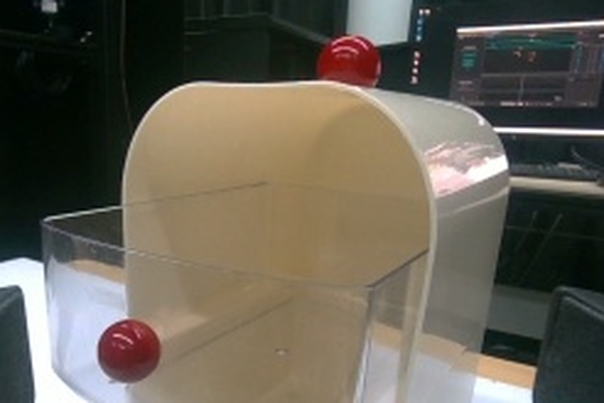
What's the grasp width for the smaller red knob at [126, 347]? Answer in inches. 0.6 in
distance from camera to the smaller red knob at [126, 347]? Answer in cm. 14.4 cm
